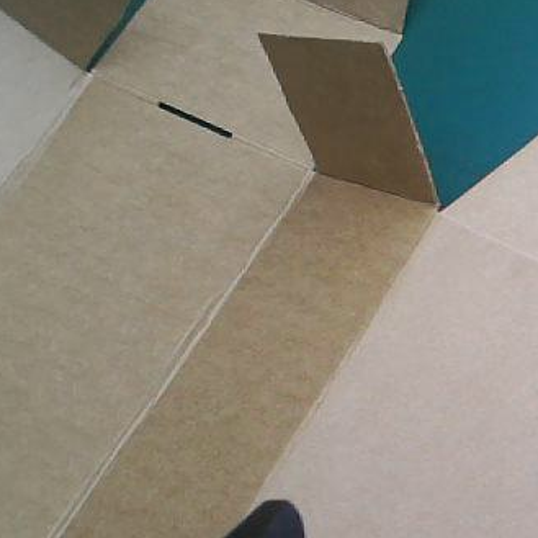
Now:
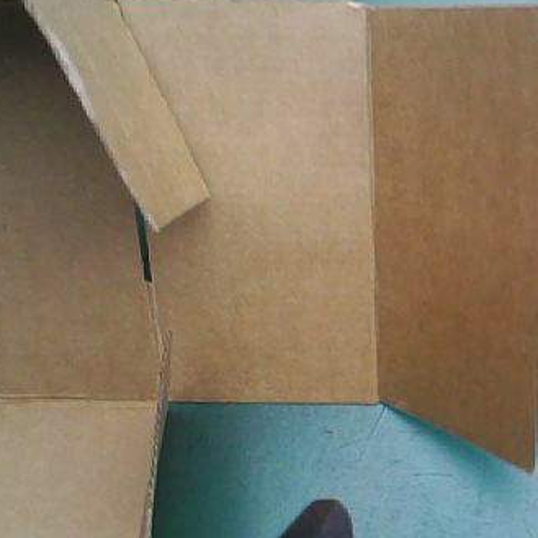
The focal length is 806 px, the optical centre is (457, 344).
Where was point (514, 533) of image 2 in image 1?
out of view
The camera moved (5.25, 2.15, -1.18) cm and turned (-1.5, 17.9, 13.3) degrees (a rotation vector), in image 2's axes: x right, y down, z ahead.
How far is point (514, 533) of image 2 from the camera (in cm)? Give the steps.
Same point in image 1: out of view, so can't triangulate
Depth by eye: about 37.6 cm
